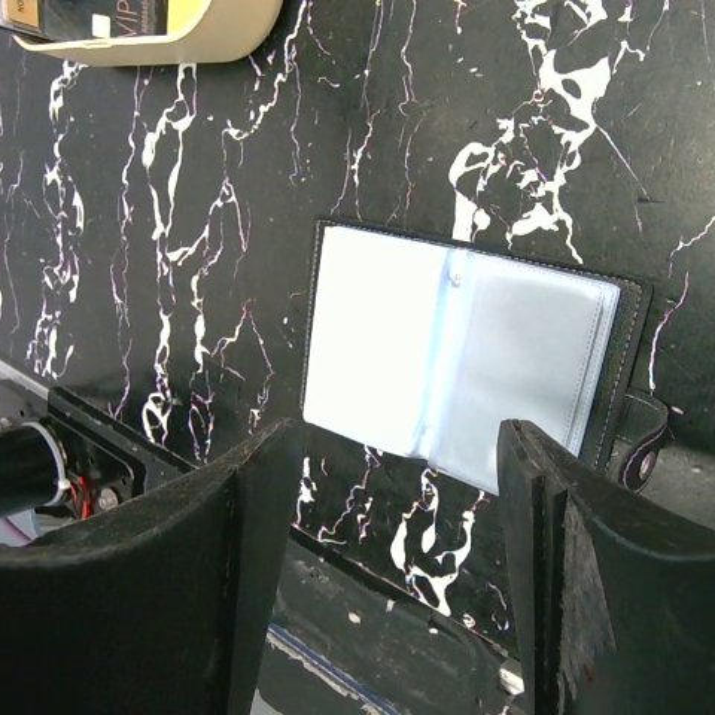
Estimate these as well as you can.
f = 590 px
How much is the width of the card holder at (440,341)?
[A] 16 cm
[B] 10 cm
[B] 10 cm
